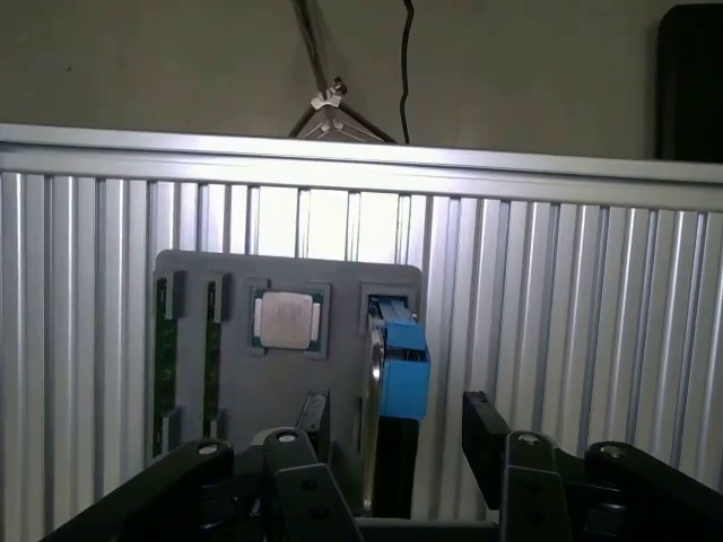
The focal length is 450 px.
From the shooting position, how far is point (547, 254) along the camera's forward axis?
35.7cm

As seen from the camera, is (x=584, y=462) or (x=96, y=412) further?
(x=96, y=412)

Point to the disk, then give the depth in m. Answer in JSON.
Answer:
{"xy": [397, 372], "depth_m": 0.199}

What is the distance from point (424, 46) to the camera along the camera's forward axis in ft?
3.583

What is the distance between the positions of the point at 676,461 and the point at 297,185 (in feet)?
1.268

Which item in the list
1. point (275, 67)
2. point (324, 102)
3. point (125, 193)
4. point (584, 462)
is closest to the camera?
point (584, 462)

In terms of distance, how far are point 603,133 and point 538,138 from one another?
16.8 centimetres

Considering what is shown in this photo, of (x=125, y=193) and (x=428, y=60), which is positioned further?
(x=428, y=60)

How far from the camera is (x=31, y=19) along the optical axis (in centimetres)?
109.2

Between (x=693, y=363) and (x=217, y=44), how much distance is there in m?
1.150

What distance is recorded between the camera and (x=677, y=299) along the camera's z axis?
0.360 metres

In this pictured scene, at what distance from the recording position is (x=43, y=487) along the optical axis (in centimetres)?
36.3

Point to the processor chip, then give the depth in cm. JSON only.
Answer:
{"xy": [288, 320], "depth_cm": 33.5}

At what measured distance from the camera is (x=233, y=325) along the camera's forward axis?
13.68 inches

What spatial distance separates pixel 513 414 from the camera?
0.364 meters

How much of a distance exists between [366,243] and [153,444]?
8.63 inches

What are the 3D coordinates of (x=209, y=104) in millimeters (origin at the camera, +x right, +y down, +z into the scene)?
(-377, -423, 1092)

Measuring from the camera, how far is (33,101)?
1.102 metres

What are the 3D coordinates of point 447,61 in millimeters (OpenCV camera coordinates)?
(211, -531, 1096)
